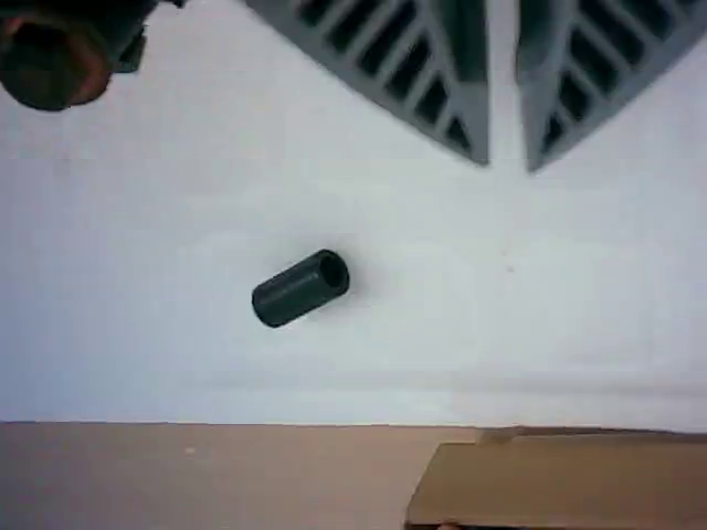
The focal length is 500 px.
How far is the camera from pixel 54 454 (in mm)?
234

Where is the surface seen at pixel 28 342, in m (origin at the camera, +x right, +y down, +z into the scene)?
(-0.157, 0.042, 0.253)

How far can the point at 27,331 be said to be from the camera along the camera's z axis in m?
0.25

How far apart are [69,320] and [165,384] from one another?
2.37 inches

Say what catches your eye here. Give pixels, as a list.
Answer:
- black sleeve [301,289]
- cardboard box [563,486]

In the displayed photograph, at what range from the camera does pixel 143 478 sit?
0.24 m

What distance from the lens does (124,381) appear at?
251 millimetres

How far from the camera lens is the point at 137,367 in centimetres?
25.1

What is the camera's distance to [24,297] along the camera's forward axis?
0.26 m

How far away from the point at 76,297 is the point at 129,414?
2.57 inches

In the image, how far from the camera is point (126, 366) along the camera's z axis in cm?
25.2

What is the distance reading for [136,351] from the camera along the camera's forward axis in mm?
252

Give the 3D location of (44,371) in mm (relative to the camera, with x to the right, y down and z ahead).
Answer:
(-147, 56, 250)
